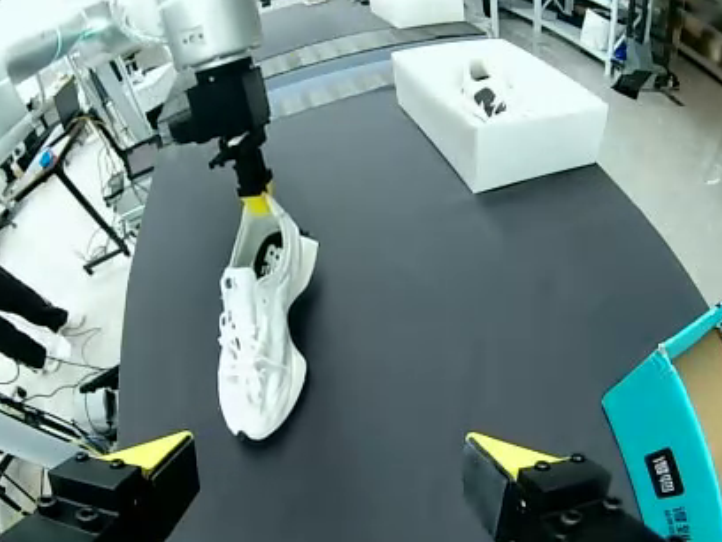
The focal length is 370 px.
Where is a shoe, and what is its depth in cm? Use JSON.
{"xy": [262, 369], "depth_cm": 40.7}
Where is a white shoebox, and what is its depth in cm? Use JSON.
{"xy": [549, 126], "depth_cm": 48.8}
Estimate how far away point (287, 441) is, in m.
0.444
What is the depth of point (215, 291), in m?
0.606
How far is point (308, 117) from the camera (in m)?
0.854
